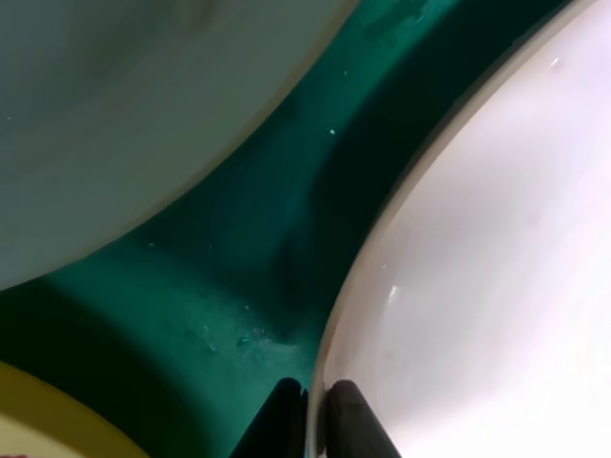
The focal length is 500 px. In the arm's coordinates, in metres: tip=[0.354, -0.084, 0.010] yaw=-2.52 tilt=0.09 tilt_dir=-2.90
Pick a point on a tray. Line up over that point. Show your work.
Tray: at (238, 281)
Going straight down, the gripper lands at: (308, 359)
Gap right in the picture ≈ -0.013 m
Gap up in the picture ≈ 0.019 m
Picture right, in the arm's axes = (cos(yaw), sin(yaw)) = (cos(-2.52), sin(-2.52)) = (-0.813, -0.582)
Picture up, in the arm's axes = (-sin(yaw), cos(yaw)) = (0.582, -0.813)
Move = gap right * picture right + gap up * picture up = -0.013 * (-0.813, -0.582) + 0.019 * (0.582, -0.813) = (0.022, -0.008) m
Target = tip + move = (0.354, -0.084) + (0.022, -0.008) = (0.376, -0.092) m
Length of the move = sqrt(0.022^2 + (-0.008)^2) = 0.023 m
Already lined up (within 0.02 m)? 0.023 >= 0.02, so no
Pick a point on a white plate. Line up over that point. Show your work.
White plate: at (594, 241)
Going straight down, the gripper lands at: (308, 359)
Gap right in the picture ≈ 0.060 m
Gap up in the picture ≈ 0.024 m
Picture right, in the arm's axes = (cos(yaw), sin(yaw)) = (cos(-2.52), sin(-2.52)) = (-0.813, -0.582)
Picture up, in the arm's axes = (-sin(yaw), cos(yaw)) = (0.582, -0.813)
Move = gap right * picture right + gap up * picture up = 0.060 * (-0.813, -0.582) + 0.024 * (0.582, -0.813) = (-0.035, -0.054) m
Target = tip + move = (0.354, -0.084) + (-0.035, -0.054) = (0.319, -0.138) m
Length of the move = sqrt((-0.035)^2 + (-0.054)^2) = 0.064 m
Already lined up (within 0.02 m)? 0.064 >= 0.02, so no
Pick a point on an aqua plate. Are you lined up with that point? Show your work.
Aqua plate: at (37, 87)
Going straight down, the gripper lands at: (308, 359)
Gap right in the picture ≈ -0.041 m
Gap up in the picture ≈ 0.058 m
Picture right, in the arm's axes = (cos(yaw), sin(yaw)) = (cos(-2.52), sin(-2.52)) = (-0.813, -0.582)
Picture up, in the arm's axes = (-sin(yaw), cos(yaw)) = (0.582, -0.813)
Move = gap right * picture right + gap up * picture up = -0.041 * (-0.813, -0.582) + 0.058 * (0.582, -0.813) = (0.067, -0.023) m
Target = tip + move = (0.354, -0.084) + (0.067, -0.023) = (0.421, -0.107) m
Length of the move = sqrt(0.067^2 + (-0.023)^2) = 0.071 m
Lined up (within 0.02 m)? 0.071 >= 0.02, so no
